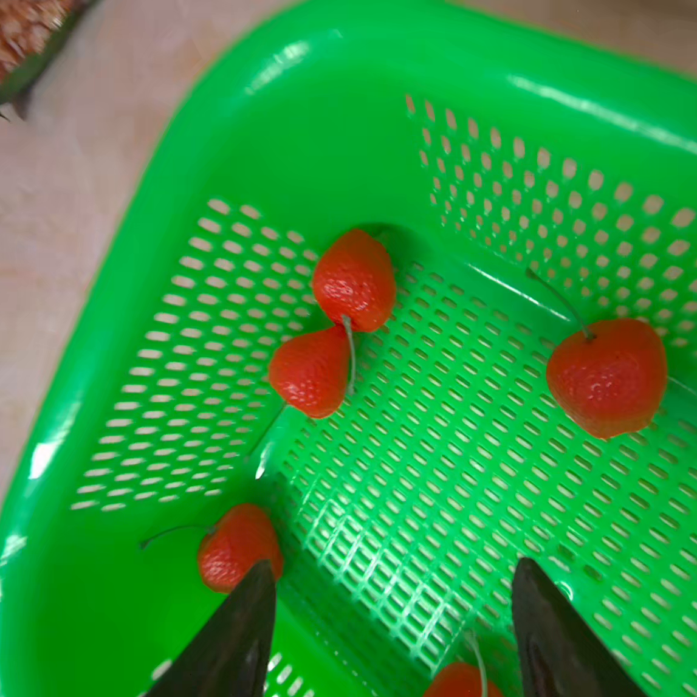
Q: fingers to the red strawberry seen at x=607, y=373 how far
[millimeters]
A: Roughly 103 millimeters.
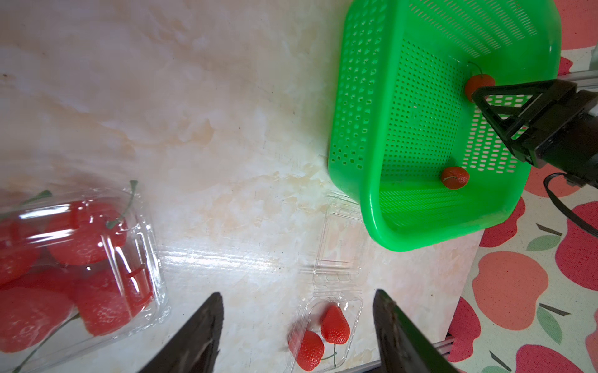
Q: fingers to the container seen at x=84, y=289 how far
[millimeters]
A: Roughly 132 millimeters.
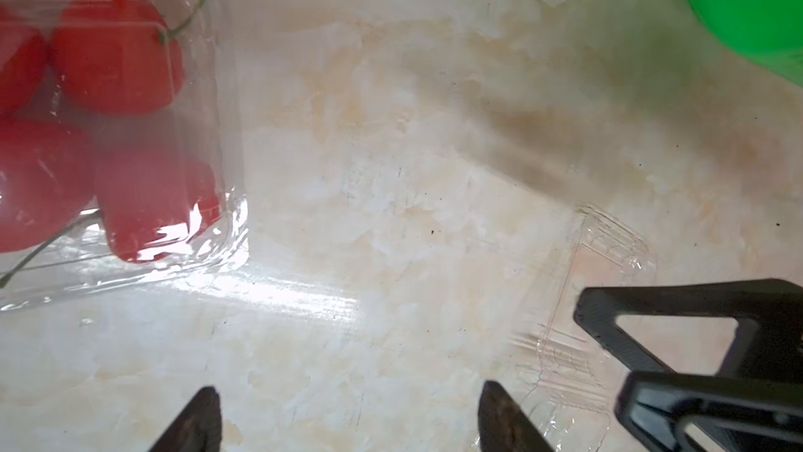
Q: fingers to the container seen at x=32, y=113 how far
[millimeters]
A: Roughly 122 millimeters.
